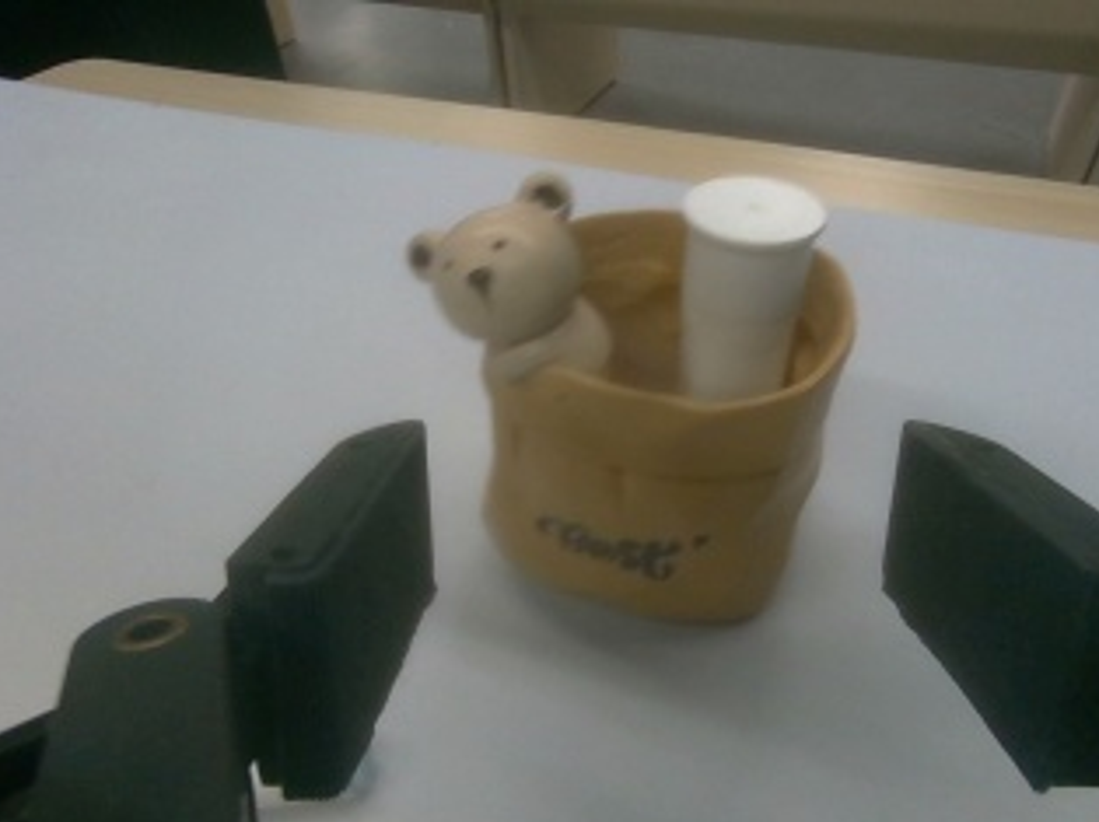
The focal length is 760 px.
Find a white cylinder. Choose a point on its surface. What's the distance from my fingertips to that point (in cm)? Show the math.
Where the fingertips would meet: at (654, 464), depth ≈ 11.2 cm
White cylinder: at (757, 218), depth ≈ 13.9 cm
Forward = object depth − fingertip depth = 13.9 − 11.2 = 2.7 cm
Right of the fingertips ≈ 2.1 cm
Down from the fingertips ≈ -4.3 cm
Total distance = √(forward² + right² + down²) = √(2.7² + 2.1² + (-4.3)²) = 5.5 cm
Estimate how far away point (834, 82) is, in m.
2.122
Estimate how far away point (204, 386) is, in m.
0.269
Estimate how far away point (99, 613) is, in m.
0.203
